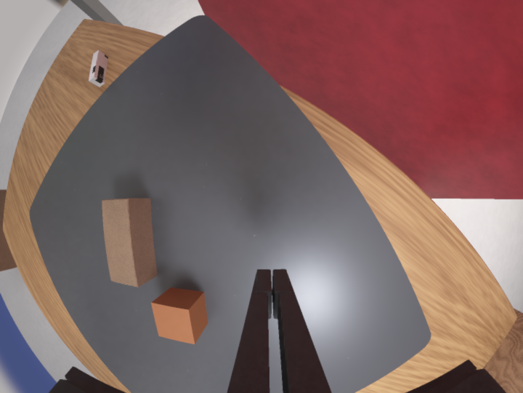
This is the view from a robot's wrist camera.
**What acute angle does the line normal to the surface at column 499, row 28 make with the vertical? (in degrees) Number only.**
90

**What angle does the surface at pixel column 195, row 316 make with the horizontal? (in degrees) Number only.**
90

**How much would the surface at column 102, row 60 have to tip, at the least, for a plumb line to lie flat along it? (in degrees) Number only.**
0

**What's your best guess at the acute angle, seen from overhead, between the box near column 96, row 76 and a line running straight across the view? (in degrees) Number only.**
77

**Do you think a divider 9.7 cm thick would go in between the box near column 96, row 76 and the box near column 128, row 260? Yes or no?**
yes

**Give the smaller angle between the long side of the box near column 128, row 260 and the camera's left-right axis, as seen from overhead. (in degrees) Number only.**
88

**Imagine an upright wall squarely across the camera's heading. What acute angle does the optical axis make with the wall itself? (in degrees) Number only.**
6

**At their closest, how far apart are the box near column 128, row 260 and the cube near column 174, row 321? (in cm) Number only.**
1.8

